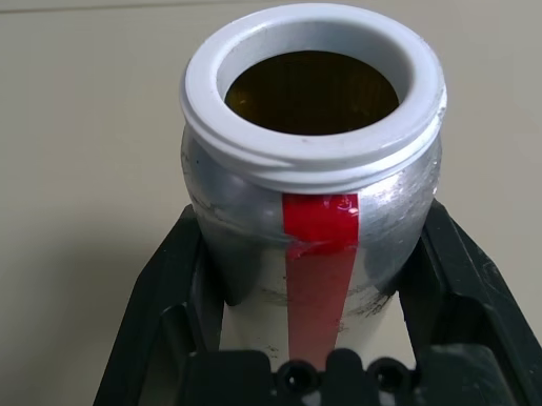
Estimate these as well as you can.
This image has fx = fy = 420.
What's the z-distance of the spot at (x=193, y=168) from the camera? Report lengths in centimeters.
Approx. 7.6 centimeters.
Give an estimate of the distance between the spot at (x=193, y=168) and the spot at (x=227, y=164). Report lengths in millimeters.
Approx. 11 millimeters.
